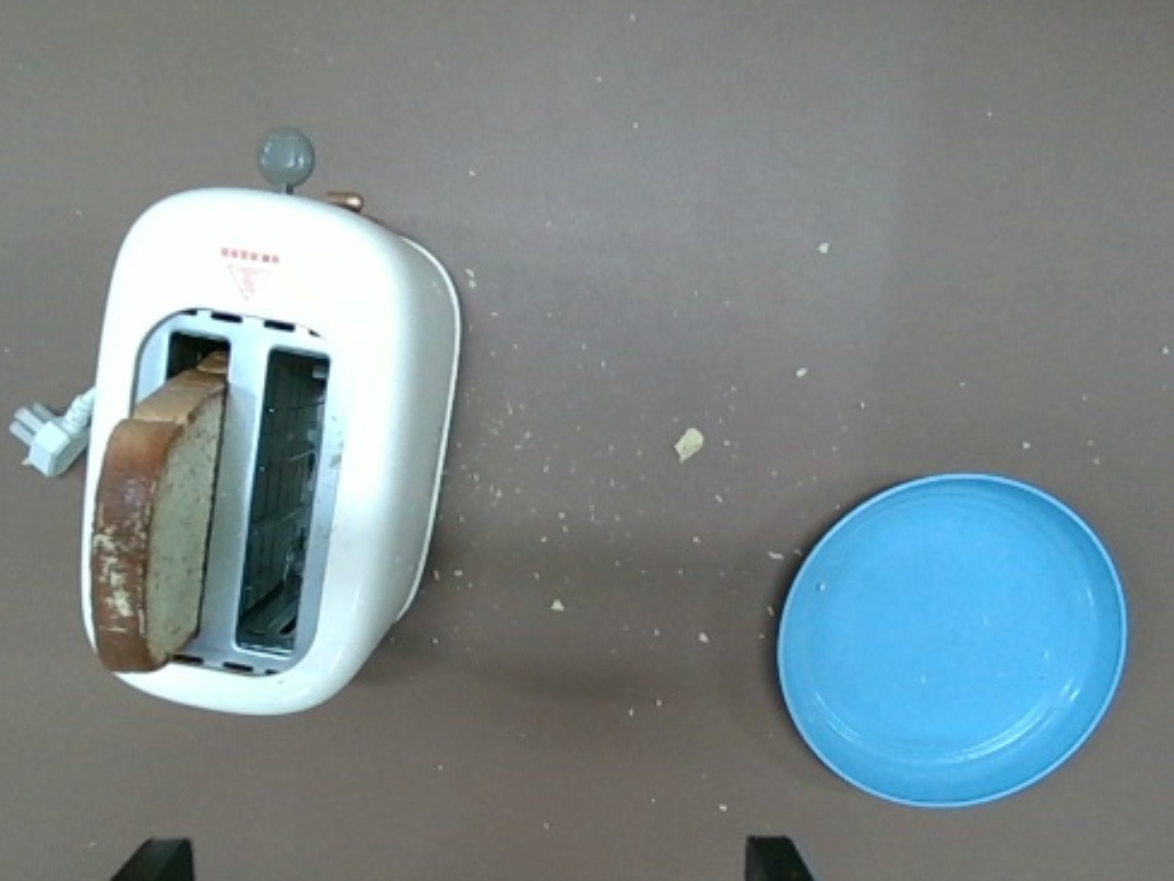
Is the measured width of the blue plate located at (953,624) below 34 centimetres? Yes or no?
Yes
Imagine someone sliding the bread slice over to the blue plate located at (953,624). Right or left, in the image?
Right
Which direction, right or left, gets the toaster over to the blue plate located at (953,624)?
Right
Is the bread slice farther from the camera than the blue plate located at (953,624)? Answer farther if so, closer if not.
Closer
Moving the toaster so it sits at the blue plate located at (953,624): farther from the camera, or closer to the camera?
Farther
